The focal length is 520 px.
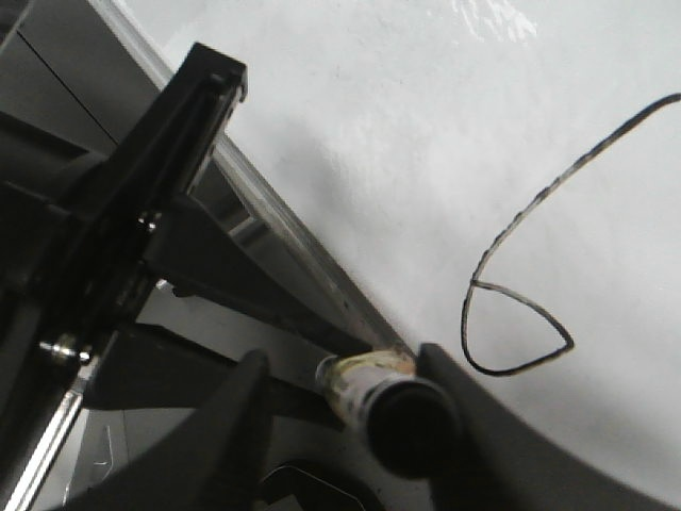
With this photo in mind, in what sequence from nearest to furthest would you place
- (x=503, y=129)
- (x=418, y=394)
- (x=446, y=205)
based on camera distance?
(x=418, y=394) < (x=503, y=129) < (x=446, y=205)

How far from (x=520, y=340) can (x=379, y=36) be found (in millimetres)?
143

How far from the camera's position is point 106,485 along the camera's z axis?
6.6 cm

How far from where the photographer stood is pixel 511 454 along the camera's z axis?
7.1cm

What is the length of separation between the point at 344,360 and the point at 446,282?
0.298 feet

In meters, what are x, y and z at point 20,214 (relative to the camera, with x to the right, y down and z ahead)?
(-0.080, -0.007, 0.129)

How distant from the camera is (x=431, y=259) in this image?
0.749 feet

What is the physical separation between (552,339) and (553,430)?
35 millimetres

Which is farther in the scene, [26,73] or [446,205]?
[26,73]

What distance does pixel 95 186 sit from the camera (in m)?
0.144

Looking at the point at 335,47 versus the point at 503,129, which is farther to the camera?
the point at 335,47

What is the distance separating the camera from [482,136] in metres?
0.202

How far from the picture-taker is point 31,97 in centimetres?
89.2

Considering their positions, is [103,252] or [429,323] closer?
[103,252]

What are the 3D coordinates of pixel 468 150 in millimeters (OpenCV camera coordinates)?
(49, -37, 207)

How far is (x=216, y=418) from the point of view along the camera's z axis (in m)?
0.082

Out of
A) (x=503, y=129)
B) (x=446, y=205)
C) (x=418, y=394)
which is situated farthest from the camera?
(x=446, y=205)

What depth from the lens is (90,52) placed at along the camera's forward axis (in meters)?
0.901

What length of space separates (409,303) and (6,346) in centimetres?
15.8

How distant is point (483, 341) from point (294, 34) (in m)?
0.184

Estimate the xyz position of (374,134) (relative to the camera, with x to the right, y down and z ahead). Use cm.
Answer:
(1.4, -5.1, 24.3)

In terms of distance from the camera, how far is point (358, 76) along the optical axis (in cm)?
24.7

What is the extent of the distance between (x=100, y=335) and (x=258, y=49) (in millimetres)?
212
